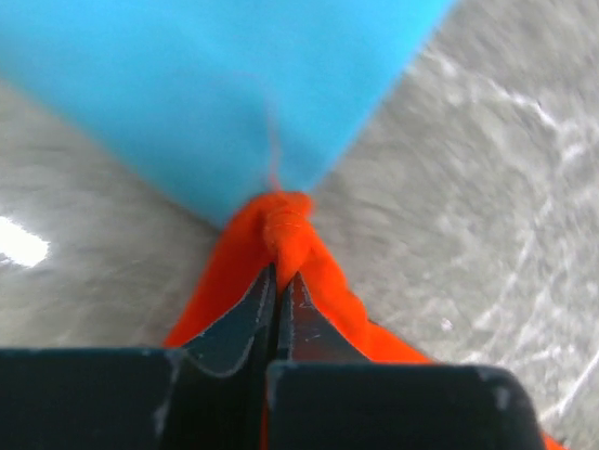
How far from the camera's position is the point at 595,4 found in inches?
8.40

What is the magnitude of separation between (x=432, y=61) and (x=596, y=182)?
14.1cm

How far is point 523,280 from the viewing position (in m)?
0.246

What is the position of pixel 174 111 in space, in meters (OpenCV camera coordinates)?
(-0.039, -0.036, 0.133)

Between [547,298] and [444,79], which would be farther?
[547,298]

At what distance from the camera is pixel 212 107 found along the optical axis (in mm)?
137

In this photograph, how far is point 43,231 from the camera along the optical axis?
0.474 ft

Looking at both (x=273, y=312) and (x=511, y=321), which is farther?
(x=511, y=321)

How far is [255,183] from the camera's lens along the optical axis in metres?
0.156

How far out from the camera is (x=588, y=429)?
320 millimetres

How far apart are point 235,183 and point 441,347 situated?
0.505 feet

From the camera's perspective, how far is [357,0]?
146 millimetres

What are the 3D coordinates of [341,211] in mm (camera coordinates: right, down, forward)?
(19, -6, 188)

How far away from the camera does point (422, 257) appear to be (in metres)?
0.212

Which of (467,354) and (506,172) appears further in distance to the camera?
(467,354)

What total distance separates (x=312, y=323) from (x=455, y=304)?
6.26 inches

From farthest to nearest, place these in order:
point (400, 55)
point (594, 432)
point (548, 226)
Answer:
1. point (594, 432)
2. point (548, 226)
3. point (400, 55)

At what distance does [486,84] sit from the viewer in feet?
0.656

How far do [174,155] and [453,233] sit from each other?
0.144 m

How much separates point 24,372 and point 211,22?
0.401 ft

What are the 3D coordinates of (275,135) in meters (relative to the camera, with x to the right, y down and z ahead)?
(-0.008, -0.031, 0.149)

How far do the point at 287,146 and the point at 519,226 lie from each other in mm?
152

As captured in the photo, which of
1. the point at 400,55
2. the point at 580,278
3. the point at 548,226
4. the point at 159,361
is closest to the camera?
the point at 159,361
